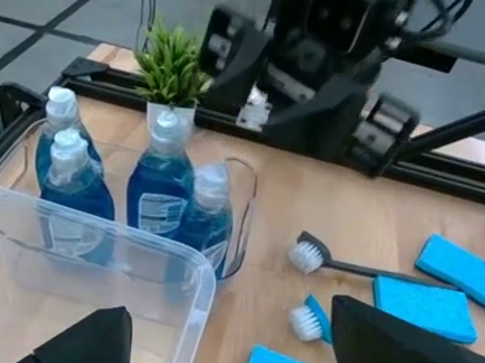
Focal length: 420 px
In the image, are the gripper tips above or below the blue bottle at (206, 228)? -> The gripper tips appear below the blue bottle at (206, 228) in the image.
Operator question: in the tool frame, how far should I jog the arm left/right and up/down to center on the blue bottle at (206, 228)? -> Move 0.2 in right and 2.3 in down.
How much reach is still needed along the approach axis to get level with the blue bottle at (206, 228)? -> Looks like 9.6 in.
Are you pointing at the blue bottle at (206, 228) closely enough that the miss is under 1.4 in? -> nope
